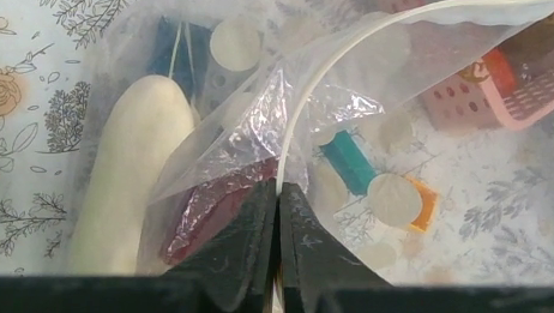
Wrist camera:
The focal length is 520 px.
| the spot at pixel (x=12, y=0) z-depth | 311 mm |
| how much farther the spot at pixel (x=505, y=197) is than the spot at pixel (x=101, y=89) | 103 mm |
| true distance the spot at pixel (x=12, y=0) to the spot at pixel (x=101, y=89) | 75 mm |
